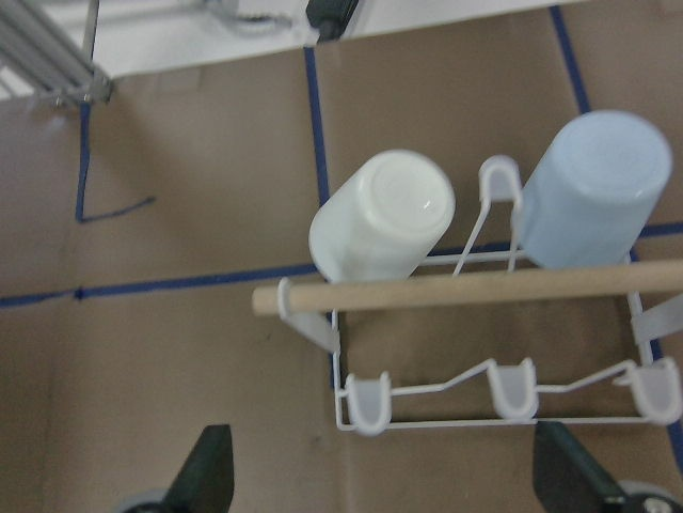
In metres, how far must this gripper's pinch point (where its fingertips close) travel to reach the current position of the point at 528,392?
0.101

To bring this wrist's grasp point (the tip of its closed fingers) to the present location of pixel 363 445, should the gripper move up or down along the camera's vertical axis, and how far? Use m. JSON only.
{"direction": "down", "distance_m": 0.086}

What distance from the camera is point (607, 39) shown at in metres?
0.448

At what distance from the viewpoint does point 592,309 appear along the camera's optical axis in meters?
0.381

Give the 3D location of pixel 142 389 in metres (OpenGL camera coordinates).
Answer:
(-0.170, -0.113, -0.420)

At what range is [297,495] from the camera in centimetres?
37.7

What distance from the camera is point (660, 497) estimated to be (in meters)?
0.101

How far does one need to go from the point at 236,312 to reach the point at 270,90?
222mm

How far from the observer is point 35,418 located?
42.7 cm

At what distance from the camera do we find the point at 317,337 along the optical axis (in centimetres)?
32.3

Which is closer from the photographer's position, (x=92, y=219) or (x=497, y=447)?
(x=497, y=447)

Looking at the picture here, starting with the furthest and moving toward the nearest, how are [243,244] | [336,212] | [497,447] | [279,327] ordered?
[243,244] → [279,327] → [497,447] → [336,212]

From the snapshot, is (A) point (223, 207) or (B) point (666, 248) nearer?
(B) point (666, 248)

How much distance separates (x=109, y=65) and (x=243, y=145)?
29.1 cm

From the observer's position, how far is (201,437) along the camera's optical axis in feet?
0.452

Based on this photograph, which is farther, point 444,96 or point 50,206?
point 50,206

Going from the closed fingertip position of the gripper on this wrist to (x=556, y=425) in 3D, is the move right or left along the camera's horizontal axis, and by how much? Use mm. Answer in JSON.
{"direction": "right", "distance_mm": 48}

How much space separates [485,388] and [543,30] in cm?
33.2

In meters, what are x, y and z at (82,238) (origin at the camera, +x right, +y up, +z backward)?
(-0.249, 0.017, -0.473)

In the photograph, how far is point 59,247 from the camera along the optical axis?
0.474m

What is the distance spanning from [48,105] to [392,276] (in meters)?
0.448

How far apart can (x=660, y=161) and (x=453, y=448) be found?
23.8cm

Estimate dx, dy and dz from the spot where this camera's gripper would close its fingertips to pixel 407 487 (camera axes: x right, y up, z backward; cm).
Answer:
(3.5, -11.3, -20.6)

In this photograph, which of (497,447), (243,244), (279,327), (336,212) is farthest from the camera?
(243,244)

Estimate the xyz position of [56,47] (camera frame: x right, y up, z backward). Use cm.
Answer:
(-25.8, 18.7, -44.3)

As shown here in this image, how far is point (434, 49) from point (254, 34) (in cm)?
25.0

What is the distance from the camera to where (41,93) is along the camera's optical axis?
0.498 m
